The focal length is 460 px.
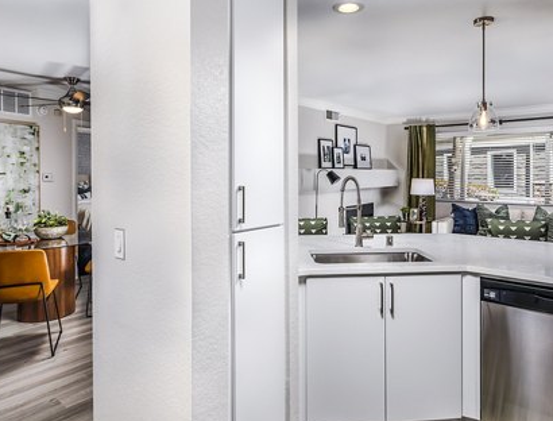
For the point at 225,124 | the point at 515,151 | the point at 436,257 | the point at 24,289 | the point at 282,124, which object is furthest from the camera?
the point at 515,151

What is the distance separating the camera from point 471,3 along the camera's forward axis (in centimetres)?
274

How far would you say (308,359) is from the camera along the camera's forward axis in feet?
7.42

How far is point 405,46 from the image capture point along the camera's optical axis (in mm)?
3706

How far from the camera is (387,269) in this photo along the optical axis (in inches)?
89.1

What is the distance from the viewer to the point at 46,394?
2850 mm

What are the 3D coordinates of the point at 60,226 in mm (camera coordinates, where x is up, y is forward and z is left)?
(-147, 4400, 2016)

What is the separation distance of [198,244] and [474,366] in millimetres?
1573

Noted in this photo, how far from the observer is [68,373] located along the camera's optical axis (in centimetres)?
316

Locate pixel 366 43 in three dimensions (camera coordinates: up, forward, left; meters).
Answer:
(1.33, 3.65, -0.72)

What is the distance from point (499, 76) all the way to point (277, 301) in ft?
13.1

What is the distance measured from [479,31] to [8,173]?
4699 millimetres

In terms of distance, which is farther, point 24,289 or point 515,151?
point 515,151

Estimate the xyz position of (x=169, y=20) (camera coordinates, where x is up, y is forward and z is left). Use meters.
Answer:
(0.67, 1.67, 0.38)

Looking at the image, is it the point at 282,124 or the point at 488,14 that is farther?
the point at 488,14

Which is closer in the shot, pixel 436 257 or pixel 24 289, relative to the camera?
pixel 436 257

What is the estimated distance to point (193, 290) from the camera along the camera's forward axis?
5.30ft

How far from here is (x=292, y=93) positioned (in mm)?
2115

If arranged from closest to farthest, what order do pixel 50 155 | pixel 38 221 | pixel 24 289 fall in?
1. pixel 24 289
2. pixel 38 221
3. pixel 50 155

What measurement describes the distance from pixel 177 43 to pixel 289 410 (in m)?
1.64

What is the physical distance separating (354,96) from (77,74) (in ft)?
10.7

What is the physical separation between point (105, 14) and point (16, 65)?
270cm

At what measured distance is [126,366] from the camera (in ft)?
6.34
